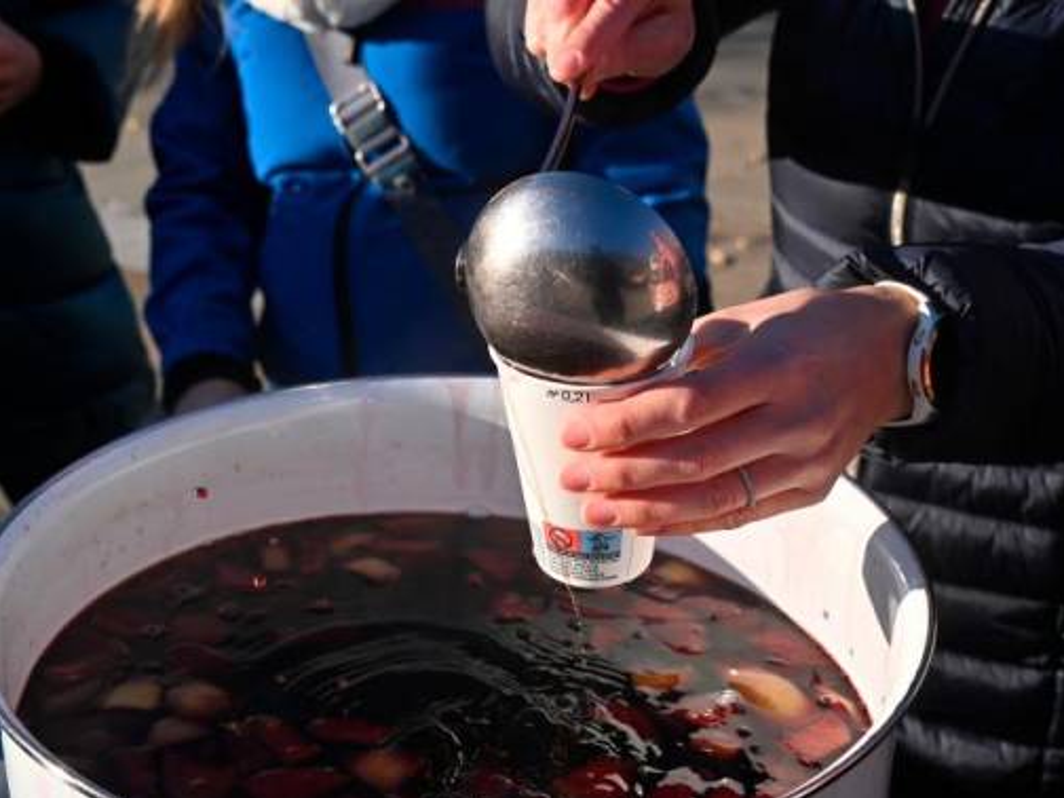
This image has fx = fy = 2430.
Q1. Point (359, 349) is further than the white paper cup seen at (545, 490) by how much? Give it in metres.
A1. 0.61 m

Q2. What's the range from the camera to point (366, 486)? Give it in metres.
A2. 1.42 m

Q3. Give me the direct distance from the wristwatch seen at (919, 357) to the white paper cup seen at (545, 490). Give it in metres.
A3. 0.19 m

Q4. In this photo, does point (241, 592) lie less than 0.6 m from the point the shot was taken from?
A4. nope

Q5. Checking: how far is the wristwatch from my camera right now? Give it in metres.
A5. 1.15 m

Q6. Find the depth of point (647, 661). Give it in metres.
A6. 1.30 m

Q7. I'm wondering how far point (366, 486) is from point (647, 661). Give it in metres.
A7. 0.22 m

